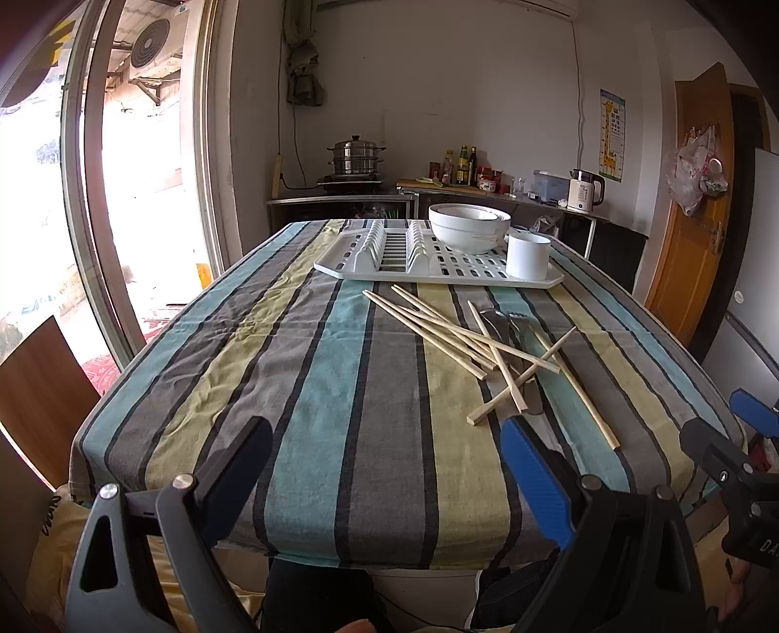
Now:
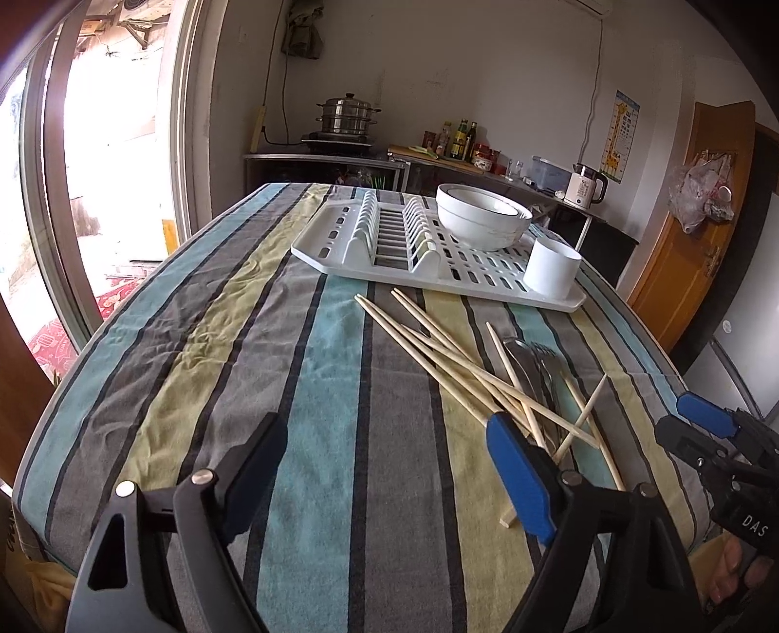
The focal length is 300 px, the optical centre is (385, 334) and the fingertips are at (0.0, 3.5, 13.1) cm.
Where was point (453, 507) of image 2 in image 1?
[428, 408]
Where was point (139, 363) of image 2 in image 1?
[202, 341]
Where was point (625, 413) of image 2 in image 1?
[600, 358]
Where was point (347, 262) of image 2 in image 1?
[357, 270]
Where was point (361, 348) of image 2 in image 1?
[366, 321]
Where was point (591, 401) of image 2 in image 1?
[558, 343]
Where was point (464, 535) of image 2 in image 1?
[437, 428]
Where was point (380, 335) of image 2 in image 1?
[381, 313]
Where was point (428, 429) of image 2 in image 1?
[412, 363]
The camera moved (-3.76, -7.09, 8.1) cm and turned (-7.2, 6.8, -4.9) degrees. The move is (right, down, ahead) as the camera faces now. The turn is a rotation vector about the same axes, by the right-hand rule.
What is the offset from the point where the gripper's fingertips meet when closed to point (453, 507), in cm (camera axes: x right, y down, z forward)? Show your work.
Match in image 1: (428, 408)
Lens distortion: too large to triangulate
Depth by eye ~ 15.2 cm
Right of the camera ~ 4.0 cm
Down from the camera ~ 10.1 cm
Offset = (right, down, depth) - fingertips = (4.0, 10.1, 15.2) - (0.0, 3.5, 13.1) = (4.0, 6.6, 2.1) cm
Between the fingers? no
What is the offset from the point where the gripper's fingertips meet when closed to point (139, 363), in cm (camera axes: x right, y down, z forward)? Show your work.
Match in image 1: (202, 341)
Lens distortion: too large to triangulate
Depth by eye ~ 18.6 cm
Right of the camera ~ -20.5 cm
Down from the camera ~ 2.4 cm
Offset = (right, down, depth) - fingertips = (-20.5, 2.4, 18.6) - (0.0, 3.5, 13.1) = (-20.5, -1.1, 5.5) cm
Between the fingers? no
